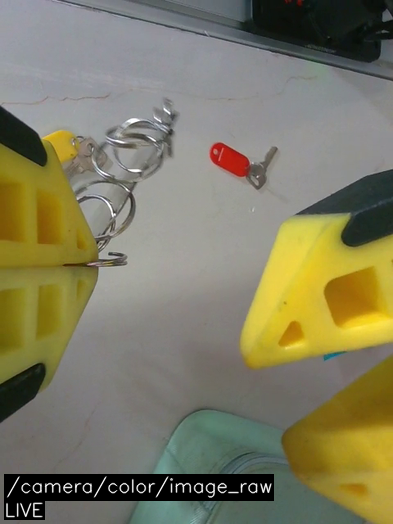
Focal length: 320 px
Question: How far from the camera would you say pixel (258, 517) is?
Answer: about 28.0 centimeters

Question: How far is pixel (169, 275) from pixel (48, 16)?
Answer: about 22.7 centimeters

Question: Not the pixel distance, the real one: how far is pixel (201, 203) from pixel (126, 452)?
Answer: about 25.4 centimeters

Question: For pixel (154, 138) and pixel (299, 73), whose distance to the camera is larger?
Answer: pixel (299, 73)

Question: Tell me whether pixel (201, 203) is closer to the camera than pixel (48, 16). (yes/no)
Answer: no

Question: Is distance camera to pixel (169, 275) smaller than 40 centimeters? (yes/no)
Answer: yes

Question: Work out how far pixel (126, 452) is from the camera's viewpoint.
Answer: about 31.1 centimeters

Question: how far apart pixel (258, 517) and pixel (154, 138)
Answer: about 34.9 centimeters

